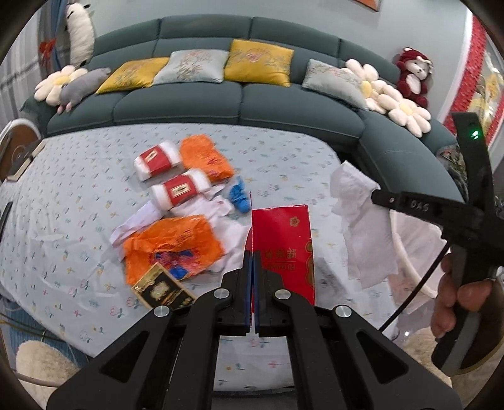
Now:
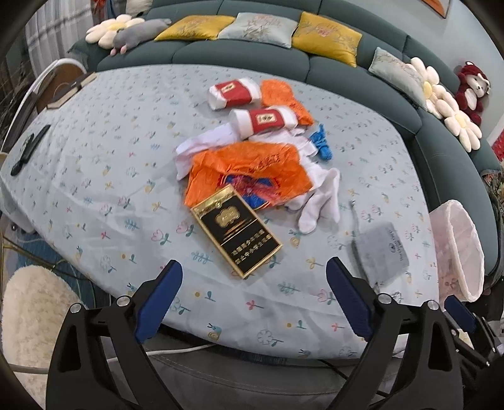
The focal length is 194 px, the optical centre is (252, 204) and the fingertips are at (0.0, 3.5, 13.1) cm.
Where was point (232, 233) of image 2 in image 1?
[165, 304]
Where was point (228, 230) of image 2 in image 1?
[162, 301]
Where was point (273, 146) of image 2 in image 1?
[186, 221]
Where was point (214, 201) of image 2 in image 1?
[147, 279]
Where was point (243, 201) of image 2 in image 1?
[170, 276]
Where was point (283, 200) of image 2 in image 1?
[202, 268]
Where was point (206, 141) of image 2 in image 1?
[133, 226]
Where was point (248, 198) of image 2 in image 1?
[174, 270]
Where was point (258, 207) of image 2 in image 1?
[183, 277]
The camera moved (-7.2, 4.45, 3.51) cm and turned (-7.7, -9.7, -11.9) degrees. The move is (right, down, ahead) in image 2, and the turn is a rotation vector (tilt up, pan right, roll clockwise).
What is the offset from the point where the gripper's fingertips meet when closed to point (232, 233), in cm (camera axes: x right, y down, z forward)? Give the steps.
In image 1: (165, 304)
Lens distortion: too large to triangulate
Estimated depth ≈ 20.0 cm
Right of the camera = (x - centre x) * depth / focal length = (232 - 252) * 20.0 / 194 = -2.1 cm
Down from the camera = (y - centre y) * depth / focal length = (233 - 204) * 20.0 / 194 = 3.0 cm
Offset = (right, down, depth) - fingertips = (-2.1, 3.0, 20.0) - (0.0, 3.5, 13.1) = (-2.1, -0.5, 6.9) cm
Between the fingers? no
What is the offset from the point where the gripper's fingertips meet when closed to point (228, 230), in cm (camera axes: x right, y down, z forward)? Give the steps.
In image 1: (162, 301)
Lens distortion: too large to triangulate
Estimated depth ≈ 20.0 cm
Right of the camera = (x - centre x) * depth / focal length = (228 - 252) * 20.0 / 194 = -2.5 cm
Down from the camera = (y - centre y) * depth / focal length = (230 - 204) * 20.0 / 194 = 2.7 cm
Offset = (right, down, depth) - fingertips = (-2.5, 2.7, 20.0) - (0.0, 3.5, 13.1) = (-2.5, -0.8, 6.9) cm
Between the fingers? no
